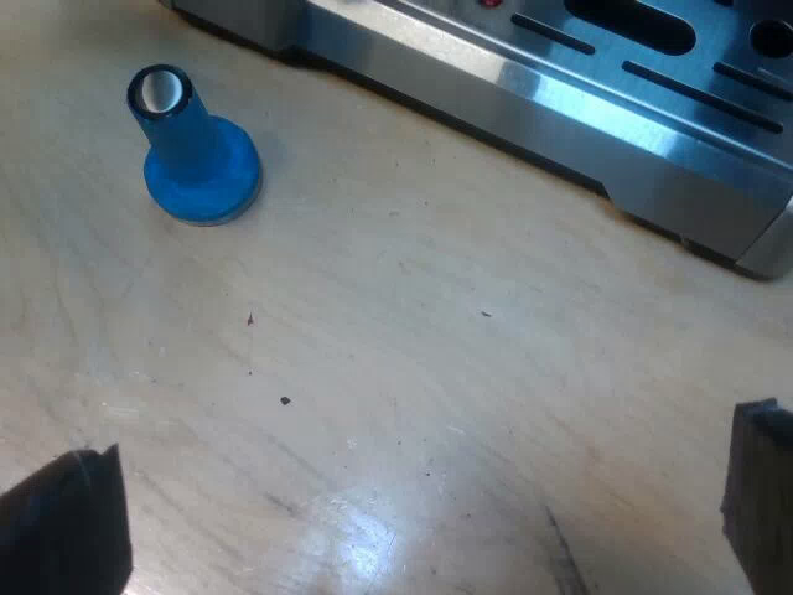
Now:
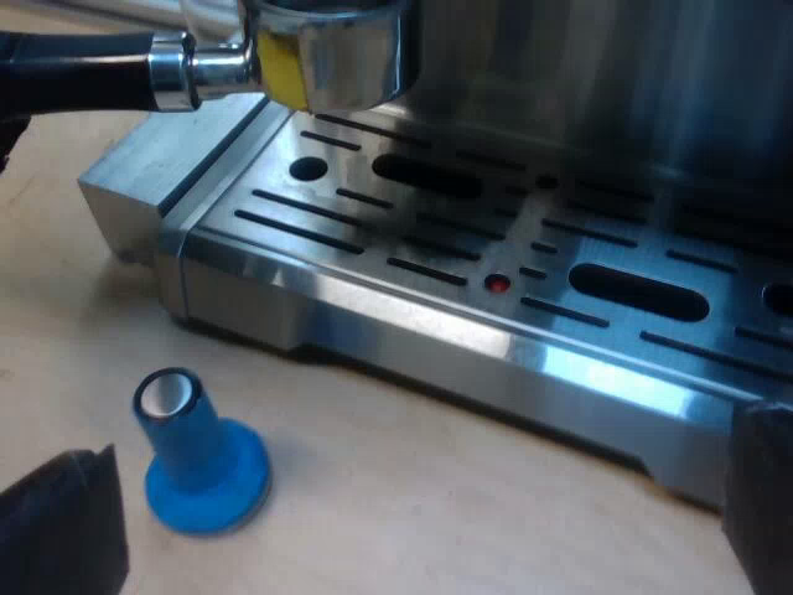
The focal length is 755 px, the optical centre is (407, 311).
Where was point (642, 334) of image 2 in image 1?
[625, 63]
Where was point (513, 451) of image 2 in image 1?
[487, 169]
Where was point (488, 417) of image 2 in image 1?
[468, 134]
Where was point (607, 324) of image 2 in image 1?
[593, 50]
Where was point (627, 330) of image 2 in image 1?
[612, 58]
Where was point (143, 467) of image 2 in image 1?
[141, 157]
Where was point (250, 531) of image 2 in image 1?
[243, 223]
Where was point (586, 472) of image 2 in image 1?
[551, 192]
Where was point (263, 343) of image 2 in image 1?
[252, 42]
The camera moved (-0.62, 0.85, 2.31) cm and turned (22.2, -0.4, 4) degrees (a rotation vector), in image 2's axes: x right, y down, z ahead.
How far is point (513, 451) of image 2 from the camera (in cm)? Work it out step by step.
Same point in image 1: (487, 169)
Lens distortion: small
With the camera's turn undone = (487, 169) rotated by (-22.2, 0.4, -4) degrees = (493, 460)
Parallax in x = 493 - 513 = -20 px
Pixels from centre = 493 - 407 = 86 px
Depth = (focal length * move right - pixels from centre * move ahead) / parallax = (755 * (-0.62) - 86 * 2.31) / (-20) = (-468.1 - 198.66) / (-20) = -666.76 / (-20) = 33.3 cm
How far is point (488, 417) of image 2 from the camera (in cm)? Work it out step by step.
Same point in image 1: (468, 134)
Lens distortion: small
With the camera's turn undone = (468, 134) rotated by (-22.2, 0.4, -4) degrees = (470, 426)
Parallax in x = 470 - 488 = -18 px
Pixels from centre = 470 - 407 = 63 px
Depth = (focal length * move right - pixels from centre * move ahead) / parallax = (755 * (-0.62) - 63 * 2.31) / (-18) = (-468.1 - 145.53) / (-18) = -613.63 / (-18) = 34.1 cm
